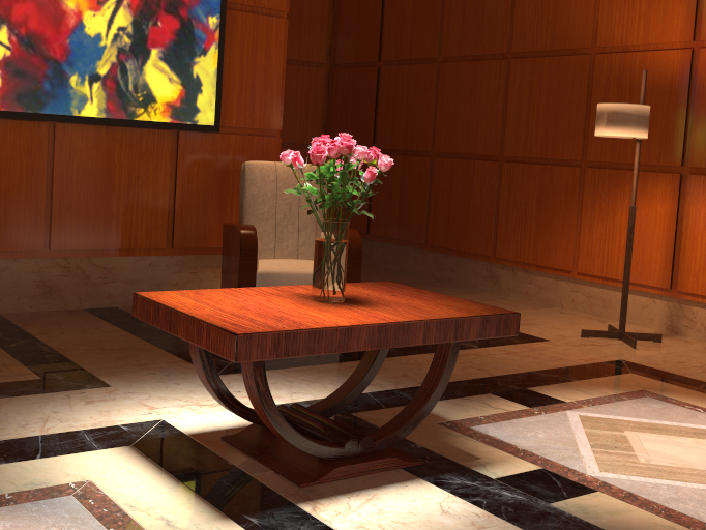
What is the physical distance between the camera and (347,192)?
10.9 feet

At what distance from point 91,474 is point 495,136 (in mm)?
5066

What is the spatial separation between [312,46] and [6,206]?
4.39m

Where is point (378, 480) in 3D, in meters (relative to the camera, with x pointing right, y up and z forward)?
(0.08, -0.71, 3.06)

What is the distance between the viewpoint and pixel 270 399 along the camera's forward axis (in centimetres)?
287

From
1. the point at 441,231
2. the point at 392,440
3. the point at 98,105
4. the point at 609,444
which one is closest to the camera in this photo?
the point at 392,440

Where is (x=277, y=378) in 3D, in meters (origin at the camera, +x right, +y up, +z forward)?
(-0.35, -0.52, 4.26)

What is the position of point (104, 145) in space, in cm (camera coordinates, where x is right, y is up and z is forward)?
(-150, 72, 545)

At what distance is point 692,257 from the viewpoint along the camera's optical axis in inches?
235

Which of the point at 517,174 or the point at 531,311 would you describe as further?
the point at 517,174

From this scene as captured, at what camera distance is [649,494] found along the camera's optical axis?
313 cm

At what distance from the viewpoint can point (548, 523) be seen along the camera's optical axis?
9.24 ft

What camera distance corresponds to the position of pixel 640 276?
6270 mm

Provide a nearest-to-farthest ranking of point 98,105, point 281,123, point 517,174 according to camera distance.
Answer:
point 98,105 → point 281,123 → point 517,174

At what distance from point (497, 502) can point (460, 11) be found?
5.41 metres

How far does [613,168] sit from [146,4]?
3336 mm

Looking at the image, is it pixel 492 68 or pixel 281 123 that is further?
pixel 492 68

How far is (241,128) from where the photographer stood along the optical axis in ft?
19.8

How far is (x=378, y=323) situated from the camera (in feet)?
9.56

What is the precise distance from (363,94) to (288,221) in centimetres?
327

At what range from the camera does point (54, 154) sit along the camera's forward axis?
17.3ft

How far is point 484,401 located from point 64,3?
10.6 ft

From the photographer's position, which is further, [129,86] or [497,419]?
[129,86]
